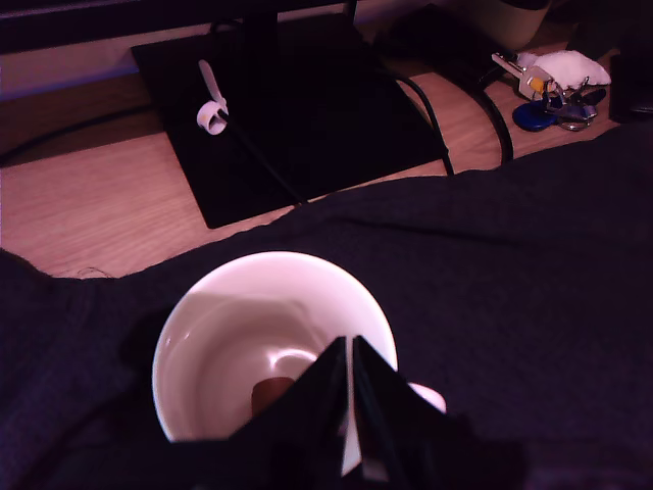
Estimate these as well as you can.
The mug near (203, 337) lies at roughly 6.9 inches from the camera.
The estimated depth of the spot at pixel (469, 18) from the camera is 16.5 inches.
The depth at the spot at pixel (587, 217) is 10.5 inches.
From the viewpoint of this photo, the spot at pixel (72, 107) is 12.5 inches away.
Of the two, the spot at pixel (253, 454) and the spot at pixel (187, 18), the farther is the spot at pixel (187, 18).
The spot at pixel (179, 424) has a depth from the camera of 5.8 inches.
